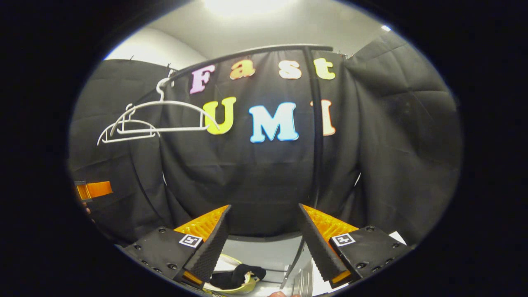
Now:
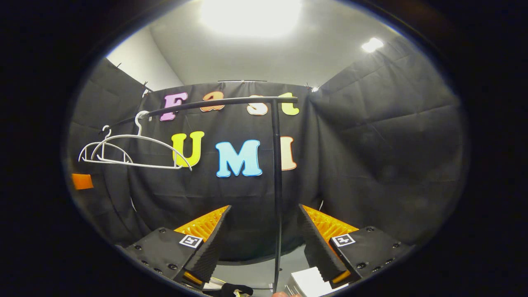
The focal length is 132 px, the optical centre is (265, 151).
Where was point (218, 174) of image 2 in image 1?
[251, 139]
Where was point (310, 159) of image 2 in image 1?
[350, 124]
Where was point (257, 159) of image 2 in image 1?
[293, 123]
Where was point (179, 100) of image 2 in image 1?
[206, 72]
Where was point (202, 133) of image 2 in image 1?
[234, 99]
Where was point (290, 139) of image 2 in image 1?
[328, 103]
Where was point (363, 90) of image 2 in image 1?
[398, 59]
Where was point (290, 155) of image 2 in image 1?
[328, 119]
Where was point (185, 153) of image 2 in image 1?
[217, 120]
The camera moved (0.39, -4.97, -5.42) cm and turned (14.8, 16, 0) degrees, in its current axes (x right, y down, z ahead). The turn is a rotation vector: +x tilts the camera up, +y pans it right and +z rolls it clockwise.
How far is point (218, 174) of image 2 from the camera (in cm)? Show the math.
Match in image 1: (251, 139)
Lens distortion: small
Corrected for the turn = (251, 139) rotated by (-14.8, -16, 0) degrees = (211, 174)
Shift in x = 211 − 218 = -7 px, too small to triangulate
Estimated depth ≈ 93.1 cm
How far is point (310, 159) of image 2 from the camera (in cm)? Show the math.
Match in image 1: (350, 124)
Lens distortion: too large to triangulate
Estimated depth ≈ 102.2 cm
